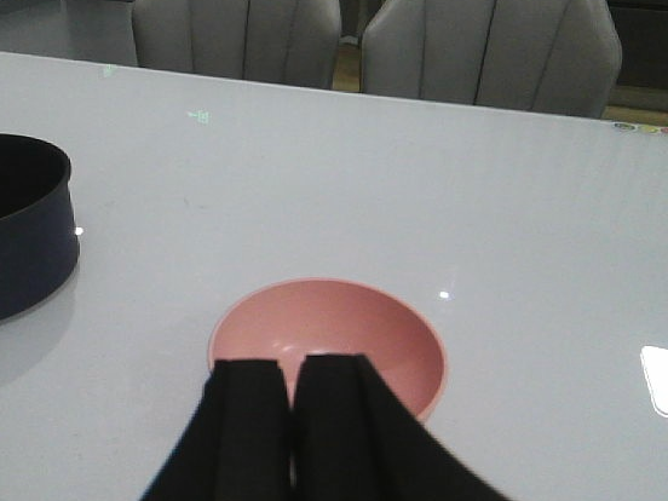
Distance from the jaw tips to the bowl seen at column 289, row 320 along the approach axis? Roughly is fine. 25 centimetres.
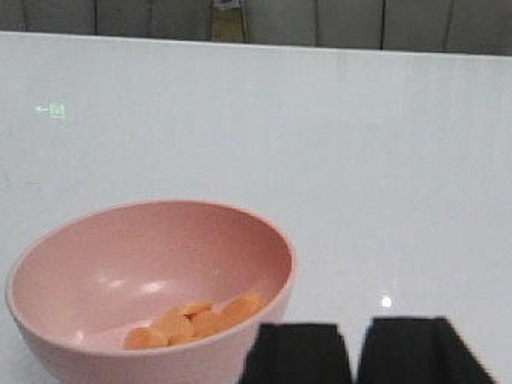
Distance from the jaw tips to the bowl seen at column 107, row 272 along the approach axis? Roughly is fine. 23 centimetres.
